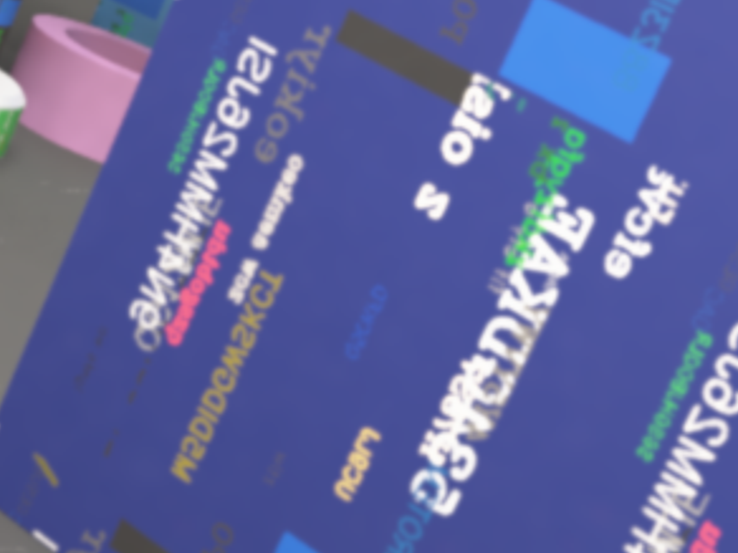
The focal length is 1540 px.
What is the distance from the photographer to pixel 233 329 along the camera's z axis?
391 millimetres

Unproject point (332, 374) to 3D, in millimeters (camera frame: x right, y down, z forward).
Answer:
(-9, 24, 376)

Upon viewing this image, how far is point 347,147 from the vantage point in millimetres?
374

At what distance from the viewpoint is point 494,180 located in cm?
35.5

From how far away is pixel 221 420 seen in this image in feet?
1.288

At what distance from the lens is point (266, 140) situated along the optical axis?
0.386 metres

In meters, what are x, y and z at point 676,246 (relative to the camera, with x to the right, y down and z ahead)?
(0.067, -0.007, 0.333)

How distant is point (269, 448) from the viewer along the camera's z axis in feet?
1.264

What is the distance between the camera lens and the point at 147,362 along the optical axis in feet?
1.325

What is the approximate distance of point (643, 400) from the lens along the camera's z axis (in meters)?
0.337

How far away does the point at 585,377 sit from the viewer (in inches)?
13.53
